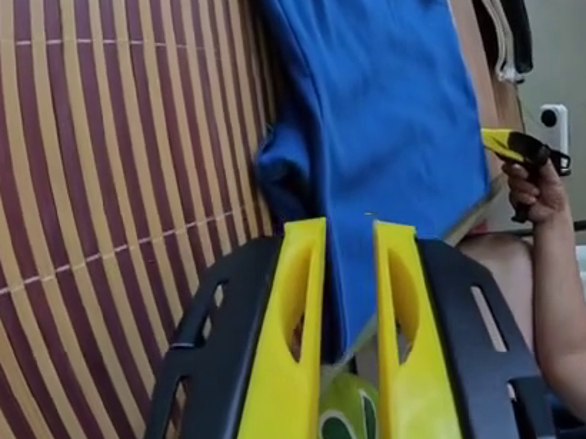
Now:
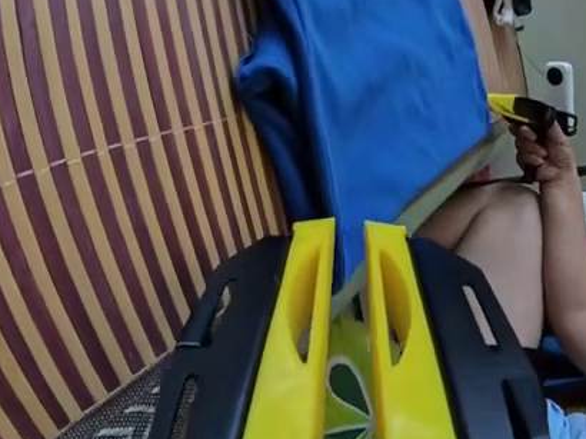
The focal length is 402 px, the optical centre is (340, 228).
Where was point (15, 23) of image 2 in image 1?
[52, 121]
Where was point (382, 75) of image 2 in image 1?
[389, 150]
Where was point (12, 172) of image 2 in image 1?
[51, 267]
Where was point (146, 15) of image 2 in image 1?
[175, 109]
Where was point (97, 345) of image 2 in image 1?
[126, 422]
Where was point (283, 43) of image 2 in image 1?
[300, 130]
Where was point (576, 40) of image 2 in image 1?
[576, 96]
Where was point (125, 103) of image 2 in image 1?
[155, 199]
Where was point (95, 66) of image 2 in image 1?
[127, 163]
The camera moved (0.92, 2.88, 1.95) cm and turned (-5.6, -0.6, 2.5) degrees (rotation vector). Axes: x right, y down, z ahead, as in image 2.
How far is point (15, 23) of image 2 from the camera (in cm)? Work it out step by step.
Same point in image 1: (52, 121)
Lens distortion: too large to triangulate
Depth ≈ 11.7 cm
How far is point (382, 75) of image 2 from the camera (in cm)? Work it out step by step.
Same point in image 1: (389, 150)
Lens distortion: too large to triangulate
Depth ≈ 38.0 cm
